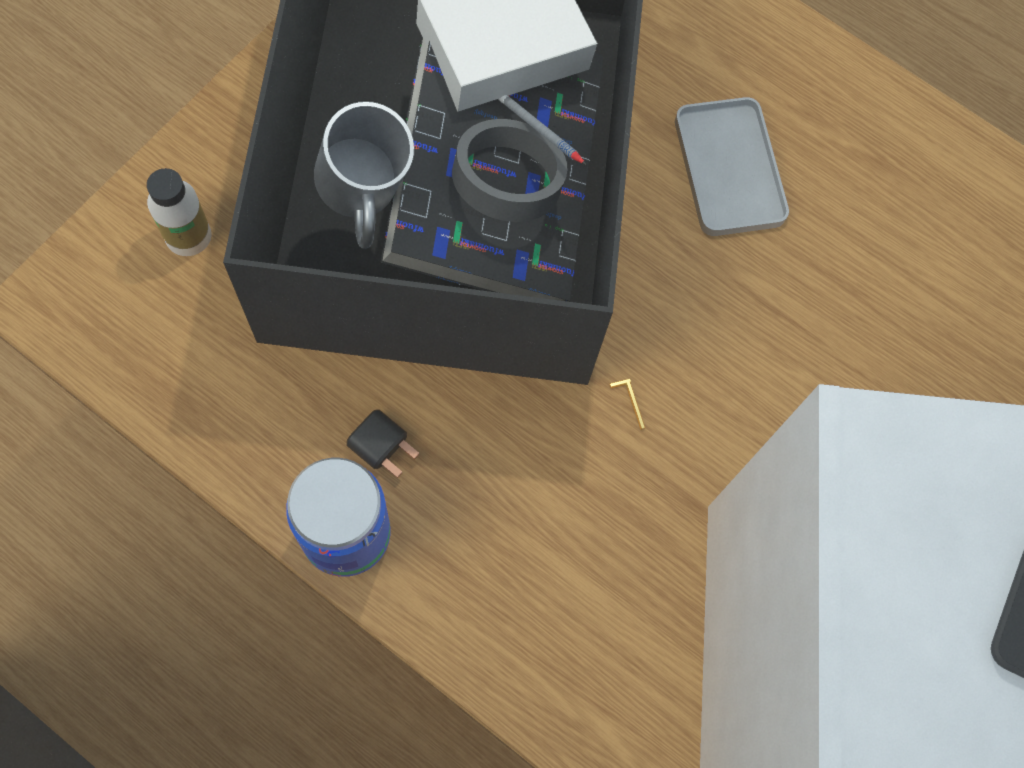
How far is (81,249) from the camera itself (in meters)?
1.09

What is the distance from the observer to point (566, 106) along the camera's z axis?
1.06 m

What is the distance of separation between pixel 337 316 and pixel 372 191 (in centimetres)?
11.6

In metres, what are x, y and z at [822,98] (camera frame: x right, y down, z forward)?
(0.309, -0.284, 1.180)

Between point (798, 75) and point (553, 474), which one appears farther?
point (798, 75)

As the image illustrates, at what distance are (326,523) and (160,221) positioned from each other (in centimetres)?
32.3

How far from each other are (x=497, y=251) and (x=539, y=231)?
0.04 metres

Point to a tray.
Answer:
(731, 166)

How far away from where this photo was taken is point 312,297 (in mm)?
949

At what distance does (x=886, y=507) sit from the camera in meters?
0.70

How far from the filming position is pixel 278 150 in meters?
1.03

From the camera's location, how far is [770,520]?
815mm

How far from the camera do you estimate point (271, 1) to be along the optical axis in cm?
193.3

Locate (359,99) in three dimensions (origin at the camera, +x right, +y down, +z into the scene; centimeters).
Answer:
(-14.8, -27.6, 114.9)

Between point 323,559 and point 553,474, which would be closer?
point 323,559

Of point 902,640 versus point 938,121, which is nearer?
point 902,640

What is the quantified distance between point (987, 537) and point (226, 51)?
1536 millimetres

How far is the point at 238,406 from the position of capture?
1.04 meters
